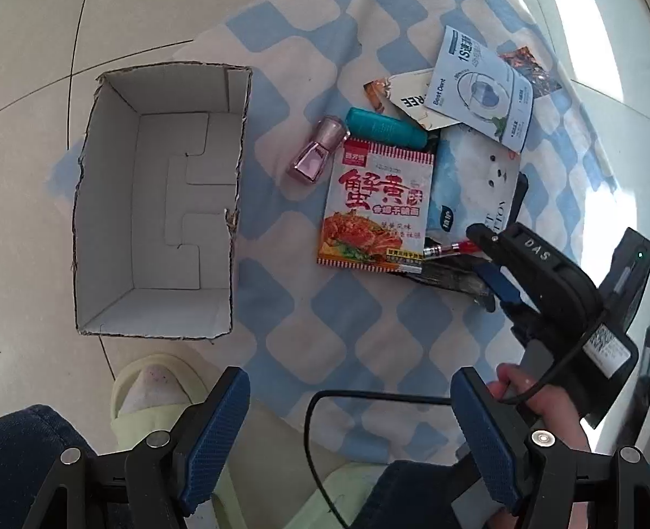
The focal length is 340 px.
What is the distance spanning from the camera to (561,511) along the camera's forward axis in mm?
43

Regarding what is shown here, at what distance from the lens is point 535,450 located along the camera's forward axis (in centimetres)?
6.4

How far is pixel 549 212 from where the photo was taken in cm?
42.0

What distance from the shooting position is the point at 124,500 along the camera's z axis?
0.201ft

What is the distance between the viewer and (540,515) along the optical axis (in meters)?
0.044
